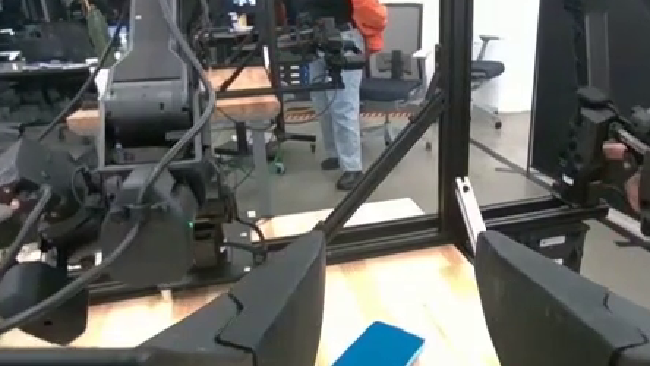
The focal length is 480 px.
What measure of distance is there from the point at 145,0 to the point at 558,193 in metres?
0.68

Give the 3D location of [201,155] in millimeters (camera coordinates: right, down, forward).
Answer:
(-102, -23, 404)

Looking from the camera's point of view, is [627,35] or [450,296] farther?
[627,35]

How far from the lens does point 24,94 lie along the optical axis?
12.791ft

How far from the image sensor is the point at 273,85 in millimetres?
2065

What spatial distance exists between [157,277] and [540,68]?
294.9 cm

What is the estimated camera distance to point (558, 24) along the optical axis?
2.60 metres

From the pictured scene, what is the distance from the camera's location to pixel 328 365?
0.50 meters

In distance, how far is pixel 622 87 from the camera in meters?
2.25

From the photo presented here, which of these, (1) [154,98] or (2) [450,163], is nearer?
(1) [154,98]

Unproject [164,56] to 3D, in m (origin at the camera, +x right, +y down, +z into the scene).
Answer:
(-0.138, -0.110, 0.418)

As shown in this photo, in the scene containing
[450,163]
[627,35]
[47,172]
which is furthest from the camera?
[627,35]

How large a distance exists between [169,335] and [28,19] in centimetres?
457.6

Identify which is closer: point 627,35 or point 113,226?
point 113,226

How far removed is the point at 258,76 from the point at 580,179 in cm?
172.3

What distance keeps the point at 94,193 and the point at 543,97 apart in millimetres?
2906

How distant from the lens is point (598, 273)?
2.01 meters

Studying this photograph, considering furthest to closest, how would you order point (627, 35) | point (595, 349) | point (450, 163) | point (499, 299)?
point (627, 35)
point (450, 163)
point (499, 299)
point (595, 349)

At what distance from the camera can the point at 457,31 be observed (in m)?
0.60

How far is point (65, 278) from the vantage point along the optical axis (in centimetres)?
39.9

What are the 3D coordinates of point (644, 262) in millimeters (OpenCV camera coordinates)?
(1456, 364, 2044)

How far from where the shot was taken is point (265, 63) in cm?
226.7

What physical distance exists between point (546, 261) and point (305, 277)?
4.5 centimetres
